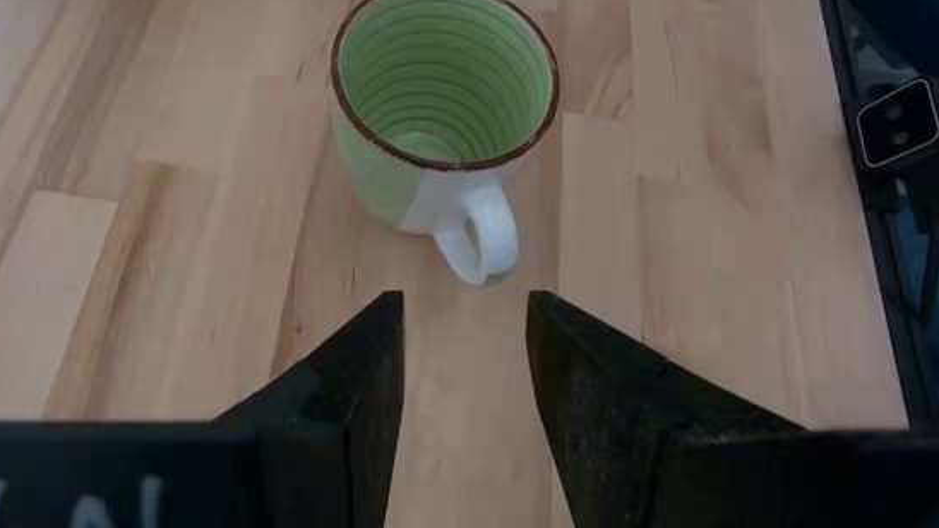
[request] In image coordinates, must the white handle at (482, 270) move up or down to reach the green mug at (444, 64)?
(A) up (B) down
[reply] A
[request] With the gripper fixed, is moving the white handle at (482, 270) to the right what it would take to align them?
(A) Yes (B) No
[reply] B
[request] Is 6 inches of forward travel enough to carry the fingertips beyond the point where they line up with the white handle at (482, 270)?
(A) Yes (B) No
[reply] A
